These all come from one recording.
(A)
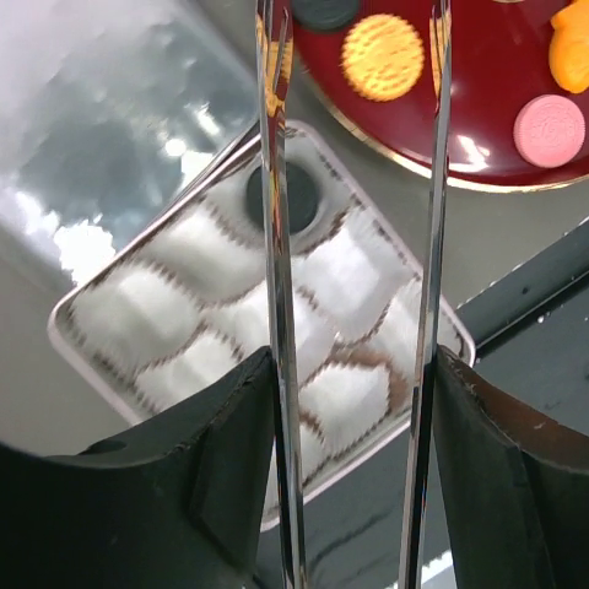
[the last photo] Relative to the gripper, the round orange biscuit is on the right.
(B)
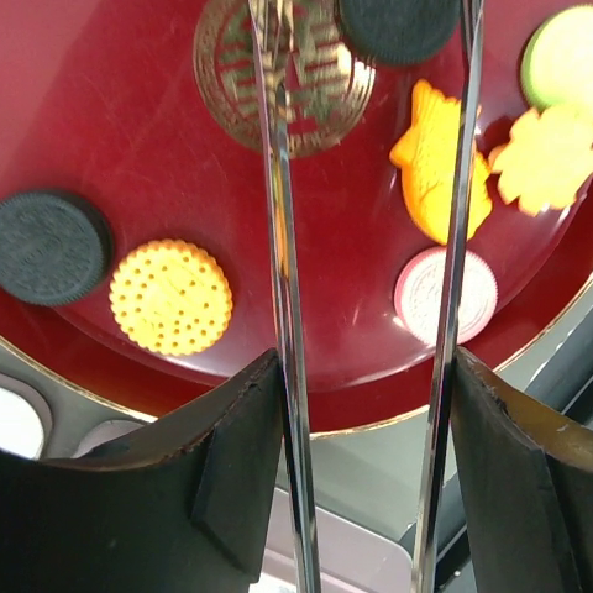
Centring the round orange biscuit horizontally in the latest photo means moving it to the right.
